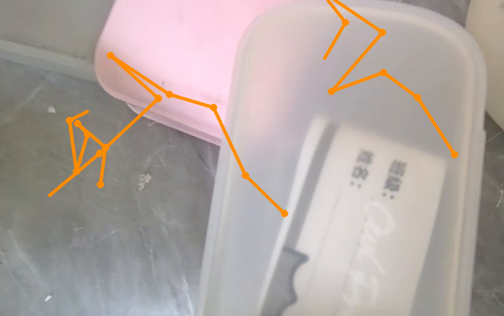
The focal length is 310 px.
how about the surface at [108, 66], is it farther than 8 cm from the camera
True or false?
True.

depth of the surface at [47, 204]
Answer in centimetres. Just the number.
18.6

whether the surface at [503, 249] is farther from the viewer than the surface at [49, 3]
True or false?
False.

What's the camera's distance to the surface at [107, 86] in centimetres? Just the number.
16.3

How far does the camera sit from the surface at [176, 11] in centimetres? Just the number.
16.1

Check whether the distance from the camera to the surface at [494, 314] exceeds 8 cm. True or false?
True.

